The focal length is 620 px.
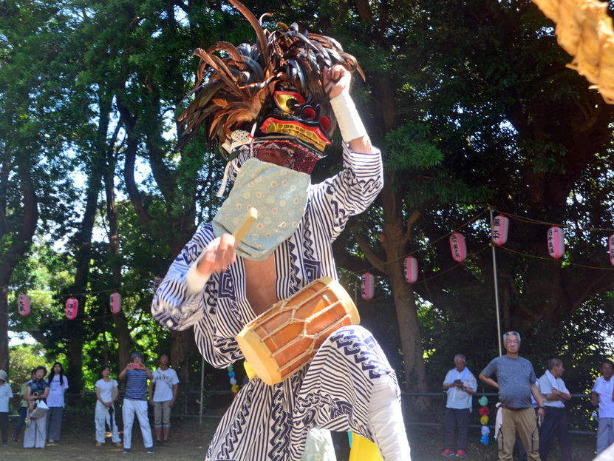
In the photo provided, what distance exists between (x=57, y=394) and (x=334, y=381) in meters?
11.0

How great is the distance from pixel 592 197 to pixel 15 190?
590 inches

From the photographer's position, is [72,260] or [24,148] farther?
[72,260]

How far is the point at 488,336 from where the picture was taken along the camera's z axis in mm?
12286

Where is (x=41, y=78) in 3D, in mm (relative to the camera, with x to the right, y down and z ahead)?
(-5484, -3122, 12624)

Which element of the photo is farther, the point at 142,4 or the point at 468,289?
the point at 468,289

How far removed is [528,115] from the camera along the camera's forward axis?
1206 cm

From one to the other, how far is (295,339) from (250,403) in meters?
0.45

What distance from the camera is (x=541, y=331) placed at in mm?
11706

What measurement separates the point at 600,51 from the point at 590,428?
11.6m

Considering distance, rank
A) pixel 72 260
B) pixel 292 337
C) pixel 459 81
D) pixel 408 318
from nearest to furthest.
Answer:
pixel 292 337, pixel 459 81, pixel 408 318, pixel 72 260

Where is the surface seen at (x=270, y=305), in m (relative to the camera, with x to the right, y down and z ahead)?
(-0.15, 0.30, 2.47)

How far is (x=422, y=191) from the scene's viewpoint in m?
10.3

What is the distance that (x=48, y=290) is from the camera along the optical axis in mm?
24352

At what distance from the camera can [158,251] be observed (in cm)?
1500

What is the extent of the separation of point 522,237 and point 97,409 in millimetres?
8892

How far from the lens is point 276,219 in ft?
7.70

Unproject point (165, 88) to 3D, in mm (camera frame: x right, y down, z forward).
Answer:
(-2604, -2617, 11334)

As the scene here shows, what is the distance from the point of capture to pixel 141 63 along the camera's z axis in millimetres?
10860

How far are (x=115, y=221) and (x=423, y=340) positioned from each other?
32.4 ft

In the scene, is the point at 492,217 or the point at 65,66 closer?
the point at 492,217

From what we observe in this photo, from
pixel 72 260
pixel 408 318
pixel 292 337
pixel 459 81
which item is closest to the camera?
pixel 292 337

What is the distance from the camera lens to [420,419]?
36.3ft
